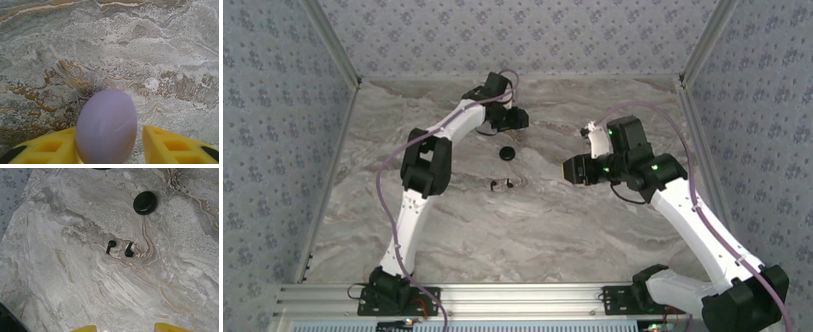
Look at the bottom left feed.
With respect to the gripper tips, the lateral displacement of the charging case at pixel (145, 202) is 43 mm right.
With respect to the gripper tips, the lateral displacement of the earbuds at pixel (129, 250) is 12 mm right.
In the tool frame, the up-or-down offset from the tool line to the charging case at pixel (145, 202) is 46 mm up.
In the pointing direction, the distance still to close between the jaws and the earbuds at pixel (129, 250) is 257 mm.
